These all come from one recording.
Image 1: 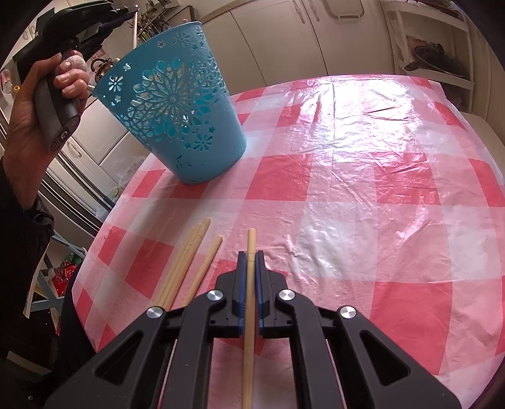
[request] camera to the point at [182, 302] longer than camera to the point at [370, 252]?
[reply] yes
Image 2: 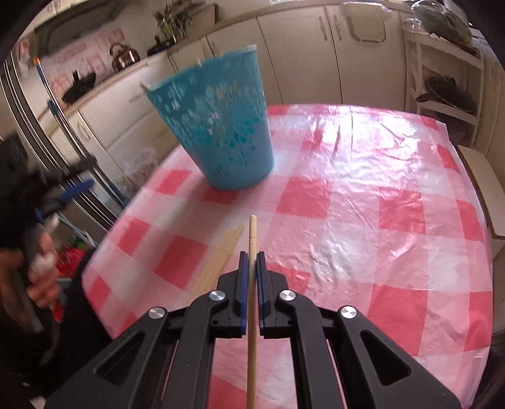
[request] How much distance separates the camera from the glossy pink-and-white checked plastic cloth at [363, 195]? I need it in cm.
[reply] 18.6cm
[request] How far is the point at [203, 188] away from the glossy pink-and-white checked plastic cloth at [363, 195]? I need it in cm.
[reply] 21.2cm
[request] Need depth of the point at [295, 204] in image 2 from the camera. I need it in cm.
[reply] 20.8cm
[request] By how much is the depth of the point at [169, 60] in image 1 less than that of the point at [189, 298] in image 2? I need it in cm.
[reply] 6.1cm
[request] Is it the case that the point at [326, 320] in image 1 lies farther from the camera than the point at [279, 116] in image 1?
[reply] no
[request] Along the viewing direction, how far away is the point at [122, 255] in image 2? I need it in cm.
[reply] 23.3cm
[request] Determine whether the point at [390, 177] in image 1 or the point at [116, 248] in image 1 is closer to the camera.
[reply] the point at [390, 177] in image 1
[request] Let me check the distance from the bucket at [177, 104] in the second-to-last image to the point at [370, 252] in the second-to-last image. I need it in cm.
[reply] 18.4cm
